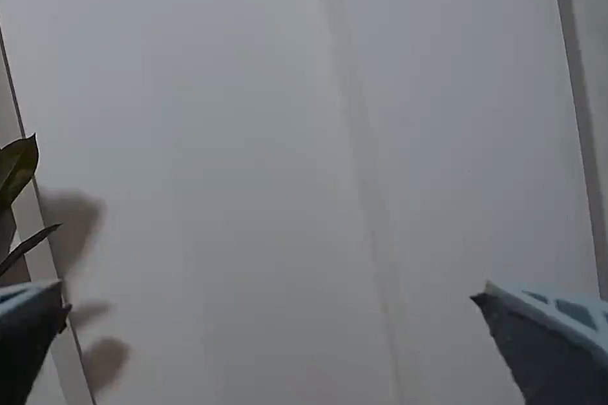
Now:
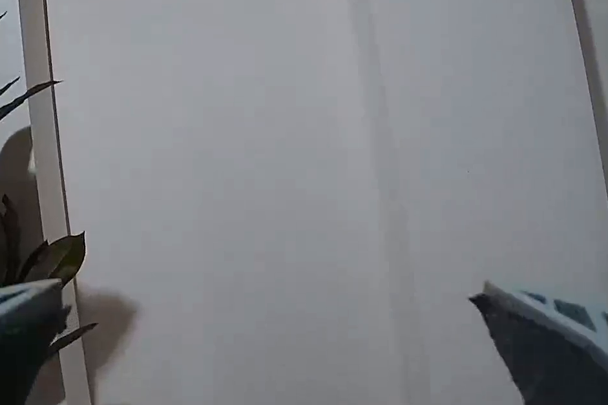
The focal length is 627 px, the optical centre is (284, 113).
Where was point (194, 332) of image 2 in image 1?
[160, 225]
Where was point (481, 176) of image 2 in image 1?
[440, 51]
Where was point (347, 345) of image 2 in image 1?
[313, 226]
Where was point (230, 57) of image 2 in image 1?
out of view
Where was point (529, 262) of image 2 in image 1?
[490, 135]
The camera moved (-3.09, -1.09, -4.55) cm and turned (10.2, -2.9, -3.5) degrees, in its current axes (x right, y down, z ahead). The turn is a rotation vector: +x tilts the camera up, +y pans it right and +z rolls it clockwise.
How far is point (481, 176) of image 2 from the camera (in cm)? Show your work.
Same point in image 1: (440, 51)
Lens distortion: small
With the camera's turn undone = (440, 51) rotated by (-10.2, 2.9, 3.5) degrees = (474, 174)
Disparity in x = 474 - 481 = -7 px, too small to triangulate
Estimated depth ≈ 143.9 cm
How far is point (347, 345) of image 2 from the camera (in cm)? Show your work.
Same point in image 1: (313, 226)
Lens distortion: small
With the camera's turn undone = (313, 226) rotated by (-10.2, 2.9, 3.5) degrees = (336, 350)
Disparity in x = 336 - 347 = -11 px
Pixels from centre = 336 - 284 = 52 px
Depth = (focal length · move right - pixels from centre · move ahead) / disparity = (627 · (-3.09) - 52 · (-4.55)) / (-11) = (-1937.43 - (-236.6)) / (-11) = -1700.83 / (-11) = 154.6 cm
